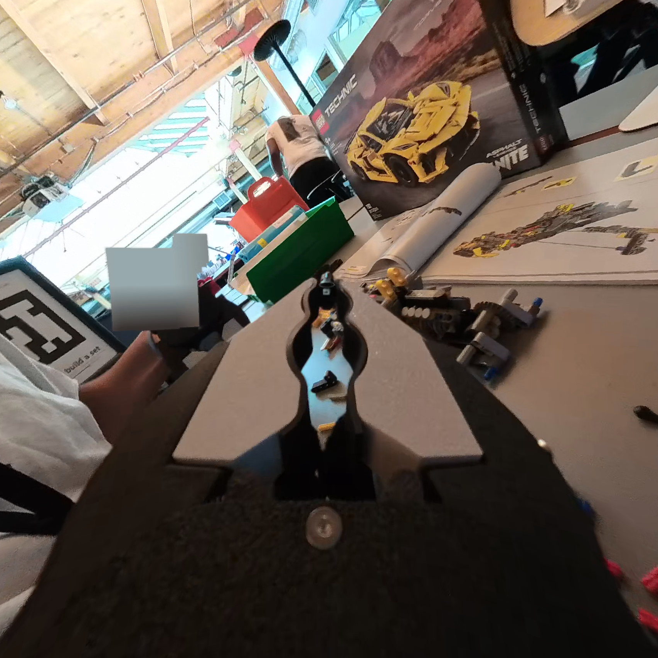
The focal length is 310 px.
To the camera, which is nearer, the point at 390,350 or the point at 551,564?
the point at 551,564

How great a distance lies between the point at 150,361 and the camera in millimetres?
470

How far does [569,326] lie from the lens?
7.51 inches

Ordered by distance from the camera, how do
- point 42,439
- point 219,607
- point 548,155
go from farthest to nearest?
point 548,155 → point 42,439 → point 219,607

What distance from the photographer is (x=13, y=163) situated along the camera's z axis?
365.7 cm

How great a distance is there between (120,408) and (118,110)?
557.0 centimetres

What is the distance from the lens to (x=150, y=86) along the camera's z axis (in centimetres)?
421.3

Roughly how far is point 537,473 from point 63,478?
383mm

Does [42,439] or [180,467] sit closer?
[180,467]

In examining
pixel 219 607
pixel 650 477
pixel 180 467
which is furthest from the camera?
pixel 650 477

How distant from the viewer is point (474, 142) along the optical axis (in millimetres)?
415

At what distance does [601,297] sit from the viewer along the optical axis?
191 millimetres

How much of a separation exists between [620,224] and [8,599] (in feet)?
1.588

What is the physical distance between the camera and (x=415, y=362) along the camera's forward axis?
0.088m

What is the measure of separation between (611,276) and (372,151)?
484mm

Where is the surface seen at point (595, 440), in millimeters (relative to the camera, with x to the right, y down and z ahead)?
(120, 49, 142)

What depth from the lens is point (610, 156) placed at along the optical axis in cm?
29.3

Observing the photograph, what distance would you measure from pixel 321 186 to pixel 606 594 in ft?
6.373

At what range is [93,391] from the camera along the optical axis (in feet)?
1.501

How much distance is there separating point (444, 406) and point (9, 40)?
4.849 metres

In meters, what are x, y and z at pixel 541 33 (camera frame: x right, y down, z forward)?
(0.218, -0.304, 0.301)

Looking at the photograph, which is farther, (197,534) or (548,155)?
(548,155)

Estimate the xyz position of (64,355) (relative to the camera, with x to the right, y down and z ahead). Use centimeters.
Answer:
(-55.8, 5.2, 66.2)
